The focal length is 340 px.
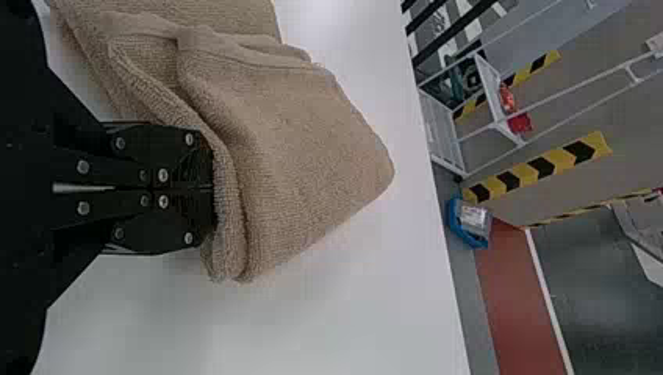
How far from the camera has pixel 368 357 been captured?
25.9 centimetres

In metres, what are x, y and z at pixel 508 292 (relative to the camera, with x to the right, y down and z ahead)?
(1.100, 0.683, 2.153)

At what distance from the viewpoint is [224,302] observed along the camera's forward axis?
20.7 centimetres

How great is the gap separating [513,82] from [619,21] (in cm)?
56.0

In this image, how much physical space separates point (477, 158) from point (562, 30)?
0.868 meters

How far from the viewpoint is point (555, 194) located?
2103mm

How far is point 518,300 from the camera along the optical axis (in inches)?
86.21

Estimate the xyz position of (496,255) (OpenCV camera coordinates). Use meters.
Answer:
(1.065, 0.463, 2.252)

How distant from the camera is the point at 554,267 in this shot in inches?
108.23

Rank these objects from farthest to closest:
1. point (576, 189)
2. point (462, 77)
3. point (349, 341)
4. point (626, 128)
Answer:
point (462, 77)
point (576, 189)
point (626, 128)
point (349, 341)

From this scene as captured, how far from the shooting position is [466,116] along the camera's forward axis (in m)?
2.332

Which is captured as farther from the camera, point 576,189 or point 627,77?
point 576,189

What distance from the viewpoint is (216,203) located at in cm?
18.6

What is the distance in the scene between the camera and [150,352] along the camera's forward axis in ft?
0.572

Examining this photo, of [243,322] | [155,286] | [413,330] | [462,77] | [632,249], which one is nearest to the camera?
[155,286]

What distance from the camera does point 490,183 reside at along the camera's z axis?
2.072 m

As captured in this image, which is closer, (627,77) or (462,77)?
(627,77)

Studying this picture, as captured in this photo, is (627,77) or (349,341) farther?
(627,77)

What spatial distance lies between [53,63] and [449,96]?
2.625 metres

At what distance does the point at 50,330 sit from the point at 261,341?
0.107 metres

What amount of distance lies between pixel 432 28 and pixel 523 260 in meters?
2.138

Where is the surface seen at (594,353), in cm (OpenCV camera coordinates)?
(196.0, 127.5, 255.4)

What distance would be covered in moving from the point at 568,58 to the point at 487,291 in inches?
56.08
